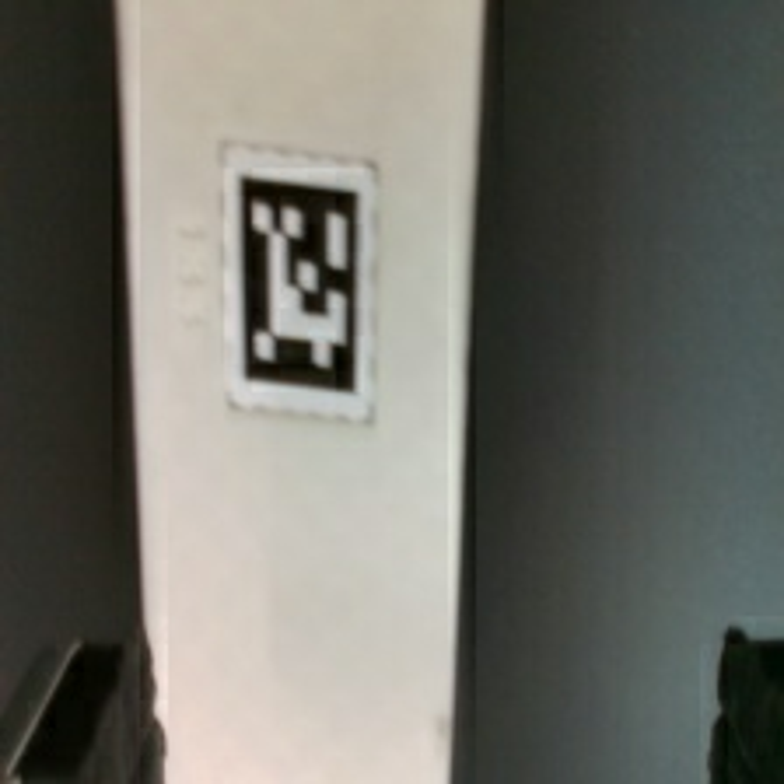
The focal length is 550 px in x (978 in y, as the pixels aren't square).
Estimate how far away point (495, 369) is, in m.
0.13
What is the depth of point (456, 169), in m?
0.09
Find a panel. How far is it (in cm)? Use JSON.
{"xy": [299, 386], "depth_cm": 9.4}
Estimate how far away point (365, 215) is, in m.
0.09
